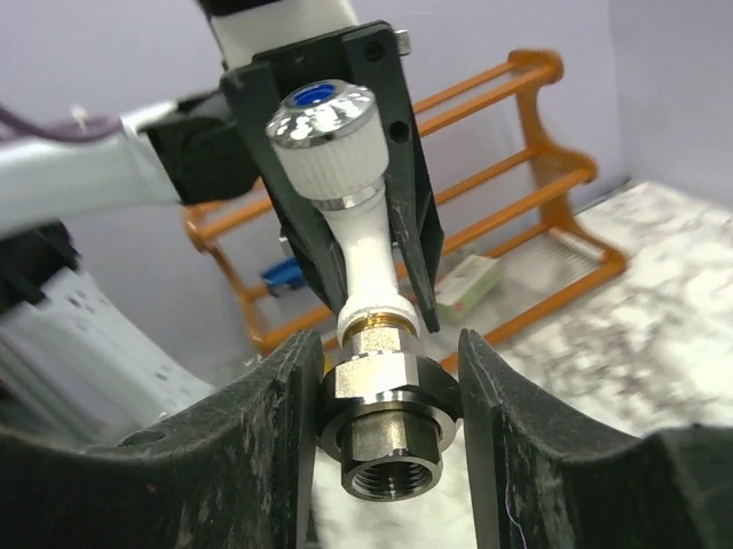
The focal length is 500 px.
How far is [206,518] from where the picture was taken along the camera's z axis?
0.065 metres

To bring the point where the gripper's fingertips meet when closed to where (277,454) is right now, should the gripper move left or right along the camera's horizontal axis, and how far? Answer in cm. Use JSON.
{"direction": "left", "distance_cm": 2.4}

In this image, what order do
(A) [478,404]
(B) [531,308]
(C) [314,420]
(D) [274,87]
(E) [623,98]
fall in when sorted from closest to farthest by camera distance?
(A) [478,404]
(C) [314,420]
(D) [274,87]
(B) [531,308]
(E) [623,98]

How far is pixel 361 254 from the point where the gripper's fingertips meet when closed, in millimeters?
44

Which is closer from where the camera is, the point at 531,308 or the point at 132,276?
the point at 531,308

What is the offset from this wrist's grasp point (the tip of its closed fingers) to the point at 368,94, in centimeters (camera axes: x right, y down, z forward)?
(-0.7, -8.1, 2.0)

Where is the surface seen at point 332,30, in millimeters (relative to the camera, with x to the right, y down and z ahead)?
(-14, -103, 212)

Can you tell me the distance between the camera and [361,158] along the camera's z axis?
0.168 m

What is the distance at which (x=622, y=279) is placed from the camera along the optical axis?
0.673 metres

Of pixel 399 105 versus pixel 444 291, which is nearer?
pixel 399 105

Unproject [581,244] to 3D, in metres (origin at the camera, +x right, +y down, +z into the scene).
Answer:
(0.328, -0.046, 0.733)

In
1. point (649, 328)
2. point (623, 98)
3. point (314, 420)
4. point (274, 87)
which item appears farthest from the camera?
point (623, 98)

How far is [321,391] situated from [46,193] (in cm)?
32.4

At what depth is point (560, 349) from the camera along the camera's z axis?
61.5 cm

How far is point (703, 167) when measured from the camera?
2.389 ft

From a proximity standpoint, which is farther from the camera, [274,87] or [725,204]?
[725,204]

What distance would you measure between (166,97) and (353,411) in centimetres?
65.4

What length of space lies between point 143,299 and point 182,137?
52.8cm

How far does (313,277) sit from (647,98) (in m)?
0.777

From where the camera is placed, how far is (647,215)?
77.1 centimetres

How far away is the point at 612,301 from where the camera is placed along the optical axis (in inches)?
25.50

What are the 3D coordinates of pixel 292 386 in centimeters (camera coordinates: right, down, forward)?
(-1.6, 2.4, 10.8)

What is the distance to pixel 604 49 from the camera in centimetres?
79.7

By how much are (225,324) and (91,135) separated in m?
0.527

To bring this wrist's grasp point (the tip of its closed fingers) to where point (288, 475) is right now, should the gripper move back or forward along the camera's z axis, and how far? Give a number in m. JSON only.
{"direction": "back", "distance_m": 0.046}

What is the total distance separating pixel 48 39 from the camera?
0.610 metres

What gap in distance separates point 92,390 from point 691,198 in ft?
3.294
